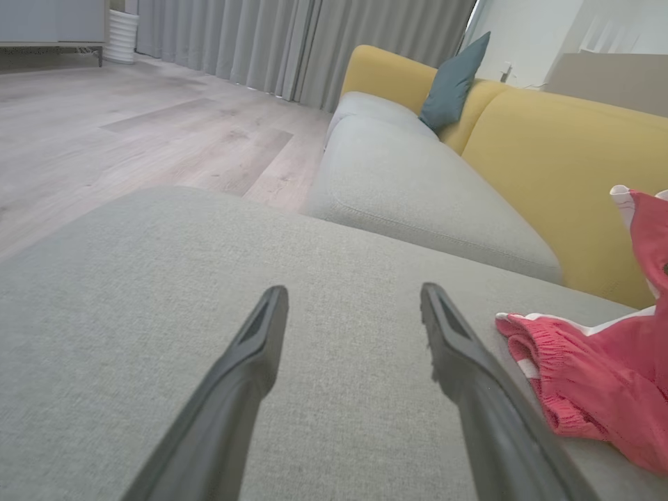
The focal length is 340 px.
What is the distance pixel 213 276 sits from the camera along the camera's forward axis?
306mm

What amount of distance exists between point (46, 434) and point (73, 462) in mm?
23

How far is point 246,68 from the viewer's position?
349.4 centimetres

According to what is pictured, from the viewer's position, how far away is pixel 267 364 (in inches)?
3.21

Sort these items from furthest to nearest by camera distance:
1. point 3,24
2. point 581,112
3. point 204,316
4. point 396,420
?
1. point 3,24
2. point 581,112
3. point 204,316
4. point 396,420

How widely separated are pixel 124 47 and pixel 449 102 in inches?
104.13

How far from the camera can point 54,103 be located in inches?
64.69

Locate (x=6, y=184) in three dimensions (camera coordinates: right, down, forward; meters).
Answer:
(-0.940, -0.189, 0.991)

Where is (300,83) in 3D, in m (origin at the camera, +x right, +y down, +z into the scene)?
(-0.339, -1.698, 3.531)

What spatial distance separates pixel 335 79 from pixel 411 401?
3.73 m

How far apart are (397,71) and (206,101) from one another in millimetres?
1436

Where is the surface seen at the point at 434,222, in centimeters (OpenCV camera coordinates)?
(20.0, -5.6, 67.0)

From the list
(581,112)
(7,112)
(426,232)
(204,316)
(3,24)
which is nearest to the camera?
(204,316)

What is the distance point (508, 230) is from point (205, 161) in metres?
1.29

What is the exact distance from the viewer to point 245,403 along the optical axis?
0.07 metres

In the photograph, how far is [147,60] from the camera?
3.27 metres

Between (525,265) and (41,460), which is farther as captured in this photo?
(525,265)

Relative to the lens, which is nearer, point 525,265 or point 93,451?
point 93,451

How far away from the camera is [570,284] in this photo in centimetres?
72.0

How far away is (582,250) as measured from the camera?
2.346 feet

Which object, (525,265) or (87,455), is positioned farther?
(525,265)

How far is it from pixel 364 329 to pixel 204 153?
1.54 m

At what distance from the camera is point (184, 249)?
33.5cm
